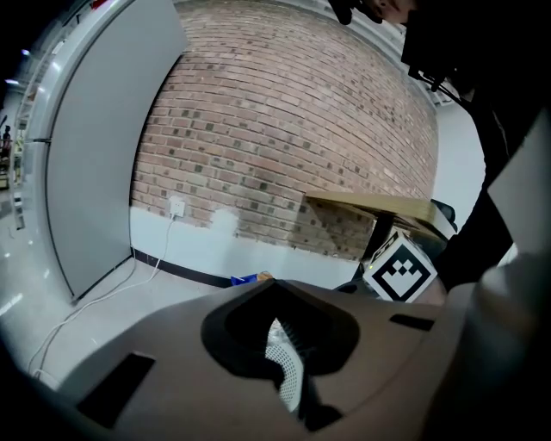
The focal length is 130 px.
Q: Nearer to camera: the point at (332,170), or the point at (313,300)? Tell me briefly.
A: That's the point at (313,300).
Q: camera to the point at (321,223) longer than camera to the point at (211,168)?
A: Yes.
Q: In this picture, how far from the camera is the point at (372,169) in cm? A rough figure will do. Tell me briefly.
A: Estimated at 75 centimetres.
